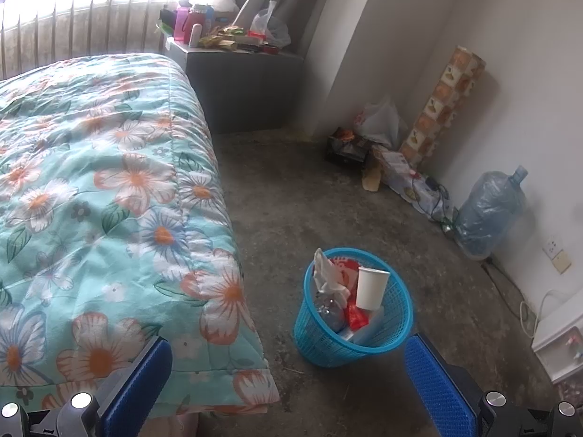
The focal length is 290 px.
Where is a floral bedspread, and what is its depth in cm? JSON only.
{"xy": [68, 184], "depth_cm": 21.9}
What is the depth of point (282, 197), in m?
1.128
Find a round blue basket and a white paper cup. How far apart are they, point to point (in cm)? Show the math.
Round blue basket: at (317, 342), depth ≈ 64.4 cm
White paper cup: at (372, 280), depth ≈ 69.3 cm
Difference in the image plane ≈ 19.5 cm
Depth difference = 69.3 - 64.4 = 4.9 cm
Straight-line distance = √(difference in the image plane² + depth difference²) = √(19.5² + 4.9²) = 20.1 cm
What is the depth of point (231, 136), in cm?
132.4
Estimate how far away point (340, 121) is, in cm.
143.2
